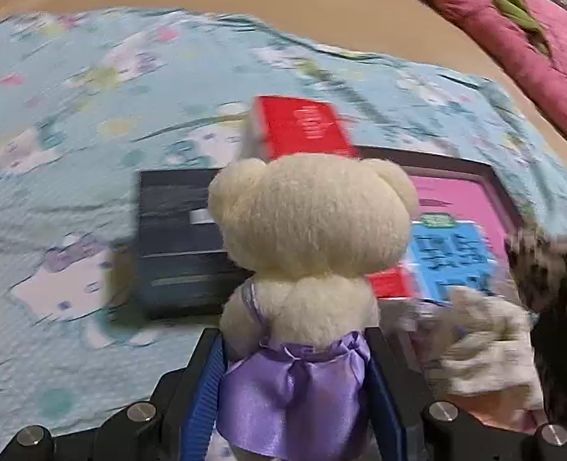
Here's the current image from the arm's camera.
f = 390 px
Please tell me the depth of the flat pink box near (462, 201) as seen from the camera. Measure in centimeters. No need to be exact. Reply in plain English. From the lens, the flat pink box near (462, 201) is about 40 cm away.
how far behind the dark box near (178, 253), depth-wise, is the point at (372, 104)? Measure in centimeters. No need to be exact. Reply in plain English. Relative to the camera, the point at (372, 104) is deeper than the dark box near (178, 253) by 26 cm.
